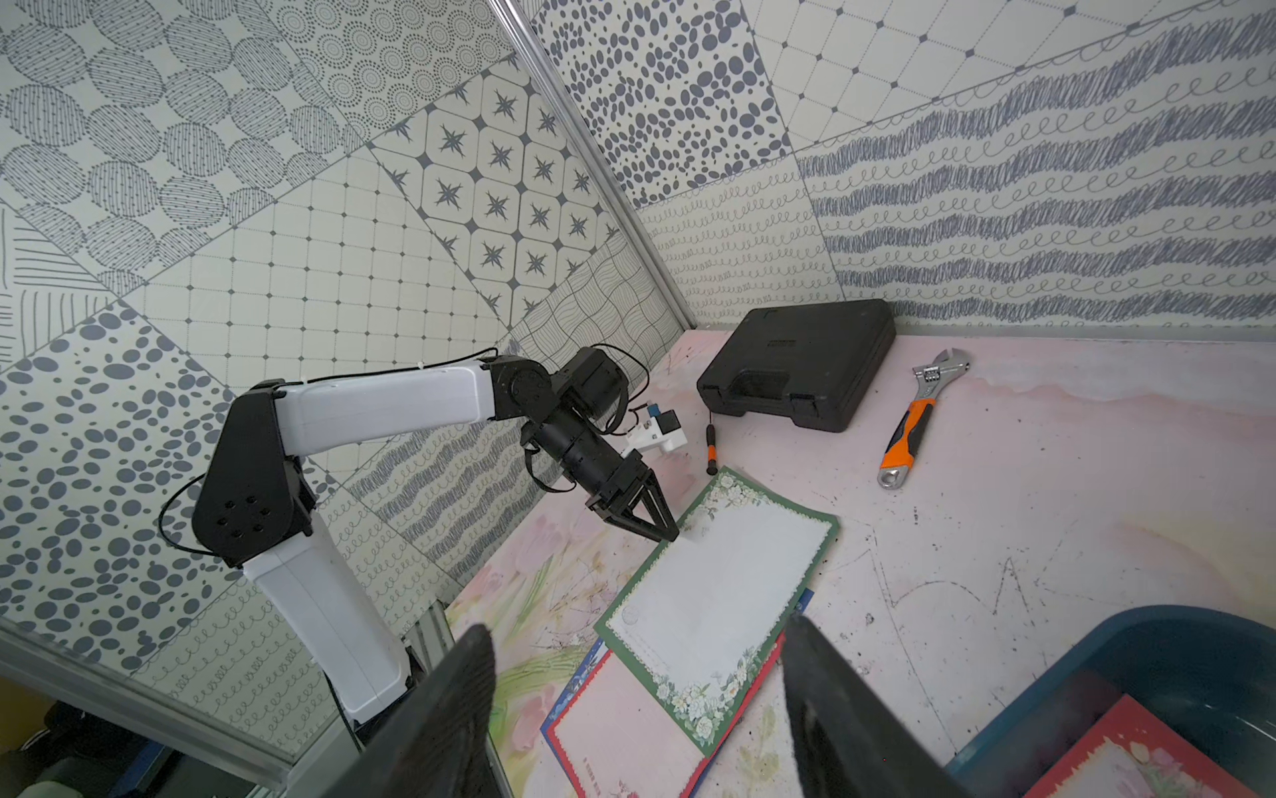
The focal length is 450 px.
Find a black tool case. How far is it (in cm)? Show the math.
Pixel: (799, 358)
Endpoints: (725, 345), (877, 369)
Apparent size = √((877 - 725)² + (369 - 345)²) = 154 px
Physical size ≈ 22.4 cm
Distance from the camera = focal length · physical size / apparent size = 450 · 22.4 / 154 = 65.5 cm
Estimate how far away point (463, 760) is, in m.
0.080
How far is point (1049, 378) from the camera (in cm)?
46.4
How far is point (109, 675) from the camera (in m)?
0.569
